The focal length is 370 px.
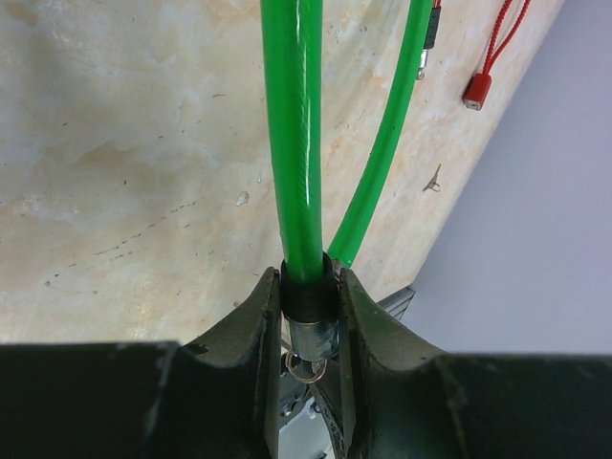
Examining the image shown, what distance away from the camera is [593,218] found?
0.634m

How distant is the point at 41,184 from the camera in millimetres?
120

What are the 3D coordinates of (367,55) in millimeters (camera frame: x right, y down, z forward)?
(35, -108, 231)

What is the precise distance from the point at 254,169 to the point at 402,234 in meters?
0.348

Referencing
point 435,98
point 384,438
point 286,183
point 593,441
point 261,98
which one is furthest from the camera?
point 435,98

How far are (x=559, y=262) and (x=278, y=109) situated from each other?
2.385ft

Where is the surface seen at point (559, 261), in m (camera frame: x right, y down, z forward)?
(0.445, 0.056, 0.660)

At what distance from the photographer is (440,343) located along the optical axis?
776 mm

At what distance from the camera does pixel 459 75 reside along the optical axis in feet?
1.243

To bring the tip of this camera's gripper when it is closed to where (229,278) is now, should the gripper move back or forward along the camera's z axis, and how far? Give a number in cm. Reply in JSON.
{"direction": "forward", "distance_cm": 8.2}

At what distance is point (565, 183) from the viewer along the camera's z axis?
0.651 m

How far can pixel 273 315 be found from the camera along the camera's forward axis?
10.3 cm

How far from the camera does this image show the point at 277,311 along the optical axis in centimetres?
11.5

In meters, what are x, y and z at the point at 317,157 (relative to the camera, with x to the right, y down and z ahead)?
(0.002, -0.021, 0.110)

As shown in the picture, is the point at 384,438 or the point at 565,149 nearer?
the point at 384,438

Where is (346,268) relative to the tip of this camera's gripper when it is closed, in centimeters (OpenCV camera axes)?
(1.4, -0.3, 0.6)

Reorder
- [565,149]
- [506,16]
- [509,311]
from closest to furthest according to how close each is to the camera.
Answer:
[506,16], [565,149], [509,311]

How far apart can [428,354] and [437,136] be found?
1.294ft

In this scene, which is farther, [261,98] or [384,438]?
[261,98]

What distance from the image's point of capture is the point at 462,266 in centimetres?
74.5

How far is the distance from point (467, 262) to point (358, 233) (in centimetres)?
64.3

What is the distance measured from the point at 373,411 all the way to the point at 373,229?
342 mm

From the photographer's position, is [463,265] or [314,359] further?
[463,265]

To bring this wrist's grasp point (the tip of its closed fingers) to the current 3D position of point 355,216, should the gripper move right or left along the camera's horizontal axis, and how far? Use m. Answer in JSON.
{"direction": "right", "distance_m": 0.019}

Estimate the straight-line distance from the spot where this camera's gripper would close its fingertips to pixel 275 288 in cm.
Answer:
3.0

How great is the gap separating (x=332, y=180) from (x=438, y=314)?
1.965ft

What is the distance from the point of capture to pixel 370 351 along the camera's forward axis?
0.071m
